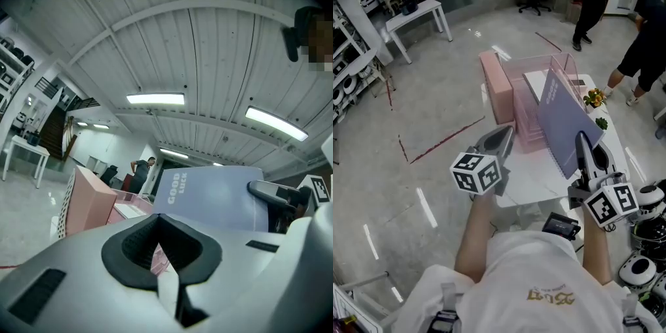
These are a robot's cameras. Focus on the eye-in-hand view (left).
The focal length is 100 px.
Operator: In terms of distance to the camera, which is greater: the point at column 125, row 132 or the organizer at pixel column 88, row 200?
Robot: The point at column 125, row 132.
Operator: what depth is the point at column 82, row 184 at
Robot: 21 centimetres.
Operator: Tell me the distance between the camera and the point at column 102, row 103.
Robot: 238 centimetres.
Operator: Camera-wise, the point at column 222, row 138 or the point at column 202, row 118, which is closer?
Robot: The point at column 202, row 118.
